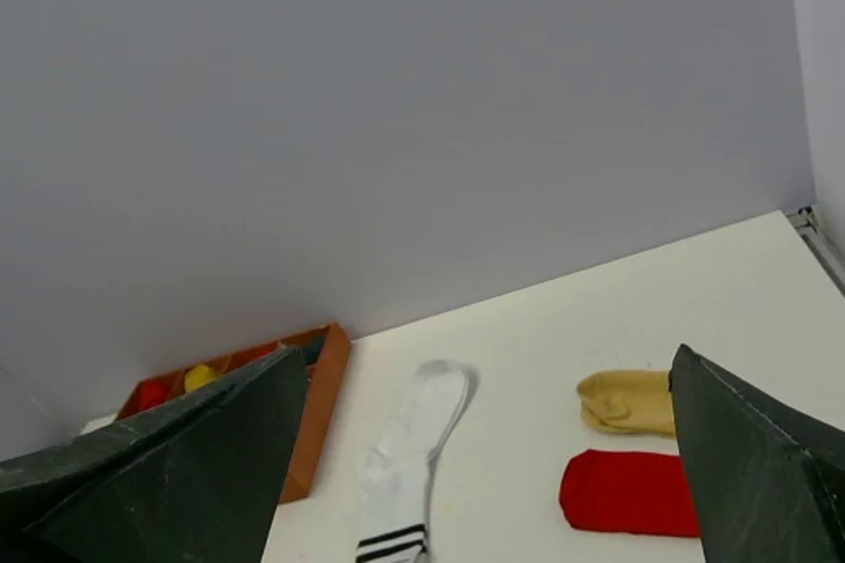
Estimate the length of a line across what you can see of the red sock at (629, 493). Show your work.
Actual span: about 7.1 cm
Endpoints: (627, 531), (633, 453)
Span in pixels = sqrt((633 - 627)^2 + (531 - 453)^2) = 78 px
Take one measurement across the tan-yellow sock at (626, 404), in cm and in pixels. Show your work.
Actual span: about 6.3 cm
Endpoints: (626, 371), (626, 432)
Span in pixels = 432 - 371 = 61 px
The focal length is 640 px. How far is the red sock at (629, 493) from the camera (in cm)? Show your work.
Distance = focal length * actual span / span in pixels = 640 * 7.1 / 78 = 58.3 cm
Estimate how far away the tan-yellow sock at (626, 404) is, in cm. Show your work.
Distance = focal length * actual span / span in pixels = 640 * 6.3 / 61 = 66.1 cm
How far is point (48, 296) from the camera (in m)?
0.89
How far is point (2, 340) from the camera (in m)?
0.94
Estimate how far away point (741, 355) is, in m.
0.65
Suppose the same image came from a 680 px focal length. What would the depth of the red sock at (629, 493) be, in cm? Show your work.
Distance = focal length * actual span / span in pixels = 680 * 7.1 / 78 = 61.9 cm
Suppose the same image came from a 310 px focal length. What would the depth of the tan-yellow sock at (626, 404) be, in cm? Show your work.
Distance = focal length * actual span / span in pixels = 310 * 6.3 / 61 = 32.0 cm
